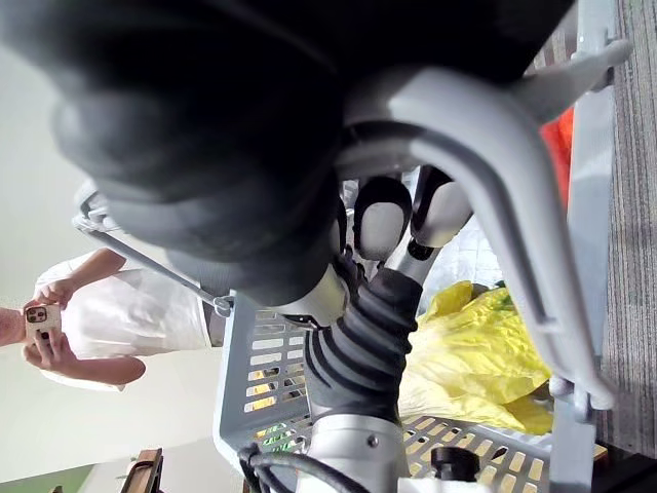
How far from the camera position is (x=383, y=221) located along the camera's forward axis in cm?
10.2

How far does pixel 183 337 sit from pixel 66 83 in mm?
1105

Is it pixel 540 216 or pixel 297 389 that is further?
pixel 297 389

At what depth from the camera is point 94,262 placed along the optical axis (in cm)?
92.2

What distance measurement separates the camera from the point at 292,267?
8.0 cm

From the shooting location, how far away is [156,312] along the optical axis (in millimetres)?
970

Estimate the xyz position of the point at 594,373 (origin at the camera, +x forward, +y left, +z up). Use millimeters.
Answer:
(86, -77, -32)

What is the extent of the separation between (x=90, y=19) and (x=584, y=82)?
10.0 cm

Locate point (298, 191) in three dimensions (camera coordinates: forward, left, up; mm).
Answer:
(61, 4, 13)

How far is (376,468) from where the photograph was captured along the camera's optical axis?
174 millimetres

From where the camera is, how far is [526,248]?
0.204 ft

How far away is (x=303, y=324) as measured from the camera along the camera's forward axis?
111 millimetres

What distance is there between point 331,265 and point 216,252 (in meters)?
0.04

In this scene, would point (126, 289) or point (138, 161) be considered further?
point (126, 289)

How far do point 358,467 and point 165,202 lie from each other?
0.18 m

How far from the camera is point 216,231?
61mm

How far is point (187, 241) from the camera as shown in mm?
62

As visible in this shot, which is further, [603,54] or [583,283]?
[583,283]

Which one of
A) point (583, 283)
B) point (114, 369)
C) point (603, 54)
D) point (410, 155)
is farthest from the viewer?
point (114, 369)

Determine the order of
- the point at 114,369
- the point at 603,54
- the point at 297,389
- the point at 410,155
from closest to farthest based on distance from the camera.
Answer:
the point at 410,155, the point at 603,54, the point at 297,389, the point at 114,369

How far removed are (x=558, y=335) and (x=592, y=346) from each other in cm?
1.3

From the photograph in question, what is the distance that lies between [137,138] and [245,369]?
344 mm

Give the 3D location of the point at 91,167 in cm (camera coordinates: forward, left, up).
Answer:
(5.1, 3.7, 1.5)
